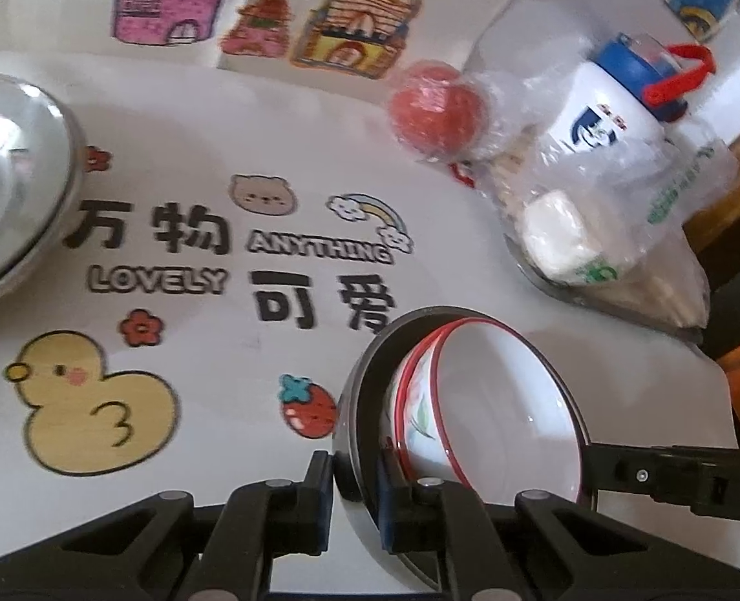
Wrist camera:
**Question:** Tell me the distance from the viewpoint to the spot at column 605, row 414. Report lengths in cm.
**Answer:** 30.7 centimetres

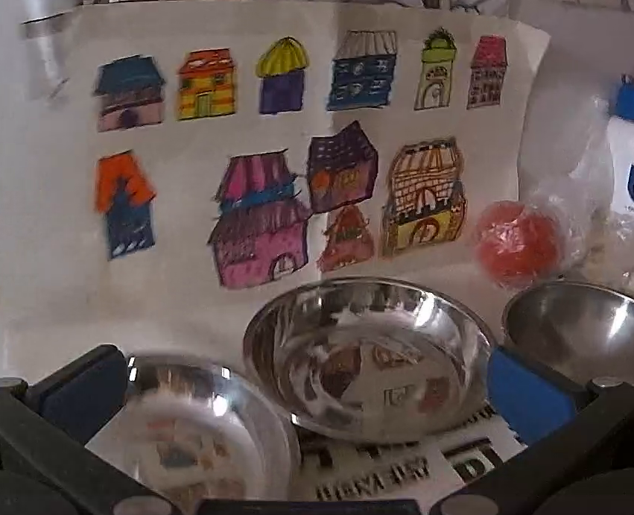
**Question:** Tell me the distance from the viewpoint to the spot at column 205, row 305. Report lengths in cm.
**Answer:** 43.3 centimetres

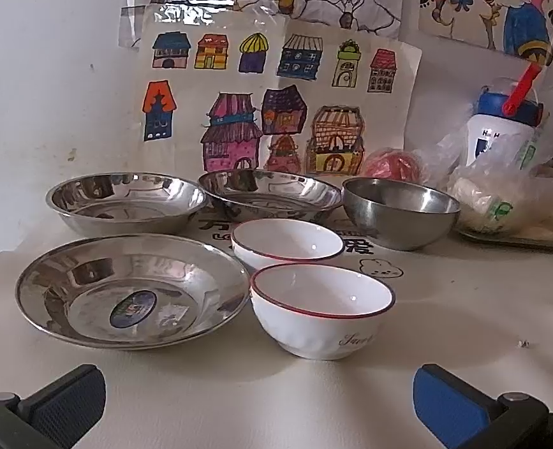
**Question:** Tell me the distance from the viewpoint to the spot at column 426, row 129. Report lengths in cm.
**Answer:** 65.8 centimetres

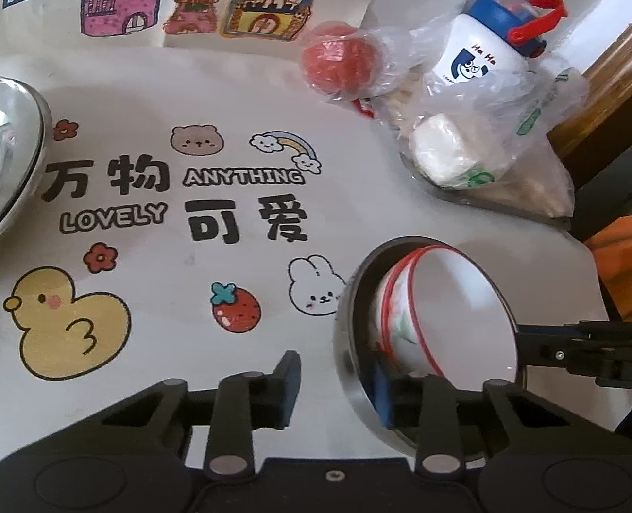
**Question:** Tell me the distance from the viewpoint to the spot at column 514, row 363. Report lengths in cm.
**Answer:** 17.0 centimetres

